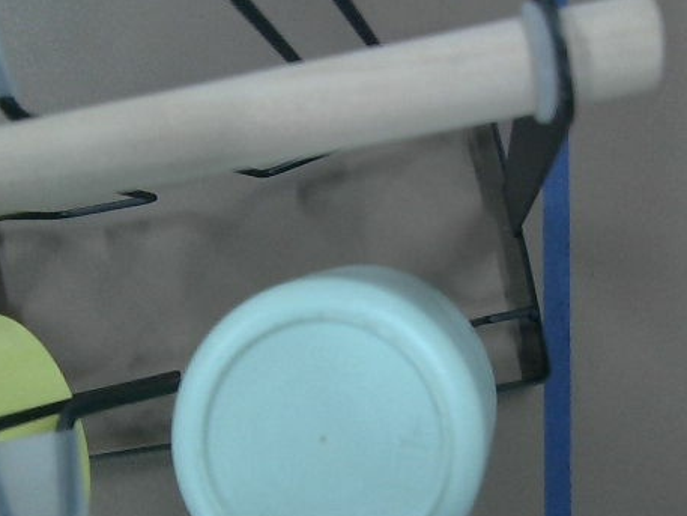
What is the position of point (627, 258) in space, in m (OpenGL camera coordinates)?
(0.109, 0.000, -0.264)

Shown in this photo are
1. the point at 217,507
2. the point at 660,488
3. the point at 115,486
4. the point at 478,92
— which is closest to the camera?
the point at 478,92

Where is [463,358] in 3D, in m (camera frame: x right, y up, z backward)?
(0.022, -0.019, -0.127)

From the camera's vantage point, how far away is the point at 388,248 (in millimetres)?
280

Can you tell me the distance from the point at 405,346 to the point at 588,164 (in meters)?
0.18

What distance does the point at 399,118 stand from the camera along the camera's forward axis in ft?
0.34

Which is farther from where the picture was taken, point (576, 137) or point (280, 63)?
point (280, 63)

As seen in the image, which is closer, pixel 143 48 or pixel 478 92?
pixel 478 92

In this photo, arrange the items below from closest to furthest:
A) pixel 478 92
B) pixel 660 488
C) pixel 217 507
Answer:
pixel 478 92 → pixel 217 507 → pixel 660 488

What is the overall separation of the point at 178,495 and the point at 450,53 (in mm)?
244

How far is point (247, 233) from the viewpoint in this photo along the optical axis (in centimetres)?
29.2

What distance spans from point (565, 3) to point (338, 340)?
0.683ft

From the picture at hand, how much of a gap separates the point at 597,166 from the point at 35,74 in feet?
0.79

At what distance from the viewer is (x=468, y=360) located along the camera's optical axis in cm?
12.8

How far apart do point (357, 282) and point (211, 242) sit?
17.3cm

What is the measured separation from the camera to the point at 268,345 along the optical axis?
4.98 inches

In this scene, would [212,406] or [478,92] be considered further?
[212,406]

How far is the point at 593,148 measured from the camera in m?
0.27

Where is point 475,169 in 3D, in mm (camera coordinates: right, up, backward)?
(52, 35, -277)

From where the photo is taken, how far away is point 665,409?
0.26m

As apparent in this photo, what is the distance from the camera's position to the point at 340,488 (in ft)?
0.40

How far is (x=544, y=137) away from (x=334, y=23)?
18.4 cm

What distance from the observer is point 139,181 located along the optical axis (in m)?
0.11
